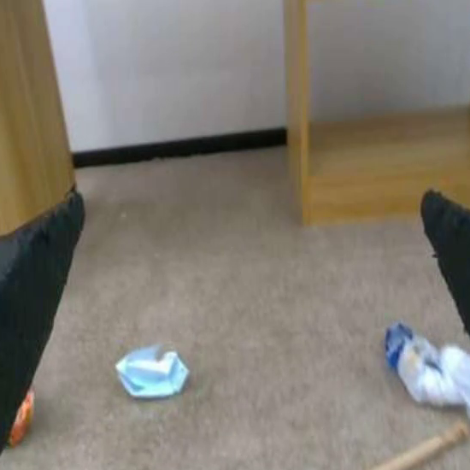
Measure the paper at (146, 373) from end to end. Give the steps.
Real size: about 10.5 cm
Edges: (121, 380), (184, 365)
Apparent size = sqrt((184 - 121)^2 + (380 - 365)^2) = 65 px
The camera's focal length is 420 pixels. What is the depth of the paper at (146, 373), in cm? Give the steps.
Depth = focal length * real size / apparent size = 420 * 10.5 / 65 = 67.8 cm
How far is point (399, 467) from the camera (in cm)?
53.1
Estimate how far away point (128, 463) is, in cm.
59.1
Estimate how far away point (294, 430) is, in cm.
60.0
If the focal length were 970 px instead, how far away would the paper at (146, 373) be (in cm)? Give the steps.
Depth = focal length * real size / apparent size = 970 * 10.5 / 65 = 156.7 cm
